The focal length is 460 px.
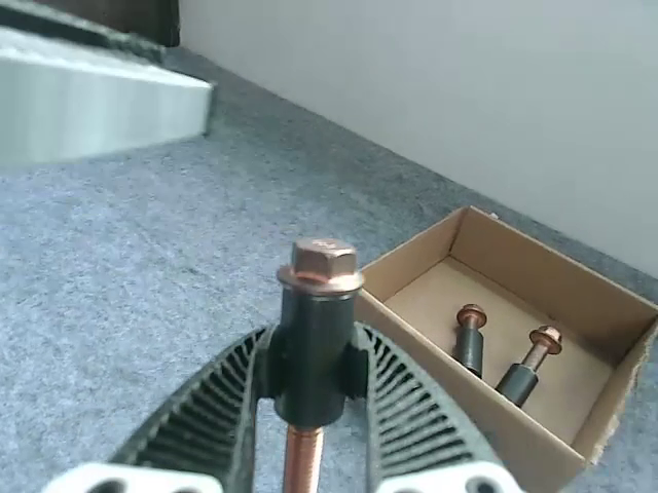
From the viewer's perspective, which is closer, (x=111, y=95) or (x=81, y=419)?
(x=111, y=95)

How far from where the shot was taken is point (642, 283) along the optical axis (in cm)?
40.8

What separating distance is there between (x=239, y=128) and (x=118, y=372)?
1.103ft

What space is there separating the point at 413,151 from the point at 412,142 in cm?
1.1

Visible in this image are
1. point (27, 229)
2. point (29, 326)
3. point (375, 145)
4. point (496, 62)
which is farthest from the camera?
point (375, 145)

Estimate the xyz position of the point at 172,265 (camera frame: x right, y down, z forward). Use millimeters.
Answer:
(-124, 14, 340)

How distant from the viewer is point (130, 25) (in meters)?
0.643

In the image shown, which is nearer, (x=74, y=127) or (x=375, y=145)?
(x=74, y=127)

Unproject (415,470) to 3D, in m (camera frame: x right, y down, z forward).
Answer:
(0.012, 0.037, 0.077)

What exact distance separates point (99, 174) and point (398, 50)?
319 millimetres

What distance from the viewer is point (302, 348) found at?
10.9 cm

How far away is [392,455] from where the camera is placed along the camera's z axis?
80 millimetres

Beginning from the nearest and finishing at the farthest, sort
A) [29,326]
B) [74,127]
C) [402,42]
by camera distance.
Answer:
[74,127] → [29,326] → [402,42]

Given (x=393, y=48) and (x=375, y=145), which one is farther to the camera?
(x=375, y=145)

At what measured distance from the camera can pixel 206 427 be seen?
0.280 ft

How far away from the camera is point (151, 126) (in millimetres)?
102

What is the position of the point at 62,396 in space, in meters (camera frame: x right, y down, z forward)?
(-0.150, 0.081, 0.249)

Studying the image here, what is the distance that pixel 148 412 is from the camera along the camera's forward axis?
0.250 metres

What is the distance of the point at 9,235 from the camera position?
0.341 metres

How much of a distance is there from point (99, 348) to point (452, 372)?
0.205 meters

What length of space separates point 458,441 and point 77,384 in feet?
0.799

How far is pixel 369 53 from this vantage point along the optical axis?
0.513 meters

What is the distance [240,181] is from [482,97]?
25.0 cm
